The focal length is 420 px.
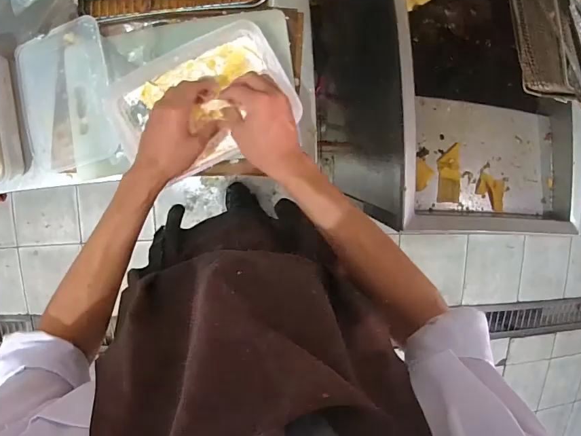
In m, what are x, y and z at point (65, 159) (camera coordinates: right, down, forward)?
(-0.356, -0.104, 0.599)

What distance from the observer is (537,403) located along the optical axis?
1.671 metres

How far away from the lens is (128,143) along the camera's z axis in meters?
0.590

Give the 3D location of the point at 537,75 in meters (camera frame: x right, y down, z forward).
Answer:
(0.393, -0.233, 0.549)

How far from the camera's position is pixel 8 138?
551mm

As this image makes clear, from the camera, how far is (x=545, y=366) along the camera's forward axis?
167.5 centimetres

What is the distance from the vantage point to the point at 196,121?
50.5cm

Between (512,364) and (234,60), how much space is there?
1820 mm

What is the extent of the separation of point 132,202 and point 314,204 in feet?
0.684

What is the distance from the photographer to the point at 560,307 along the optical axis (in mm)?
1698

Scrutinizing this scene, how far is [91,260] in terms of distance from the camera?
42.3cm

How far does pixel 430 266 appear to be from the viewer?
1615 millimetres

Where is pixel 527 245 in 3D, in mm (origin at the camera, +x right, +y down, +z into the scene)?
(1054, 87, 1638)

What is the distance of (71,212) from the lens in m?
1.442
